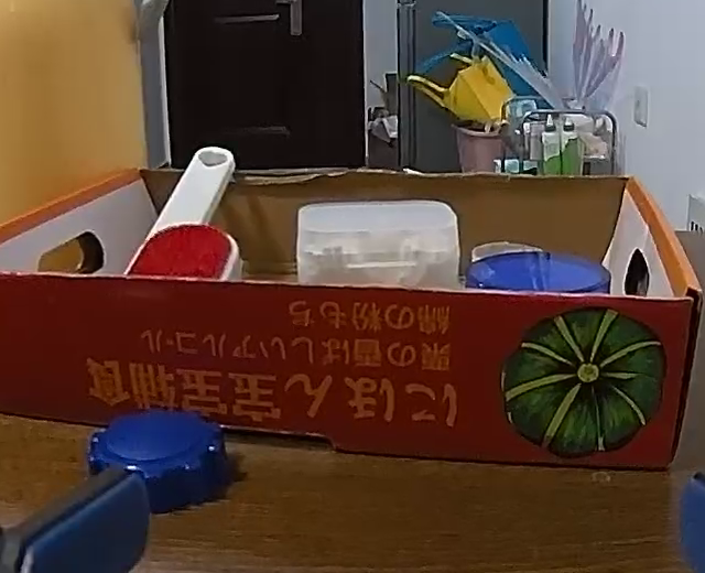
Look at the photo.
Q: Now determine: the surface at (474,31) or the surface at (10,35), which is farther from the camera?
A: surface at (474,31)
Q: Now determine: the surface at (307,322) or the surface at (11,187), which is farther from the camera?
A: surface at (11,187)
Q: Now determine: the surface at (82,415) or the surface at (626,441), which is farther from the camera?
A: surface at (82,415)
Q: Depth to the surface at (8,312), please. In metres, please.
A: 0.338
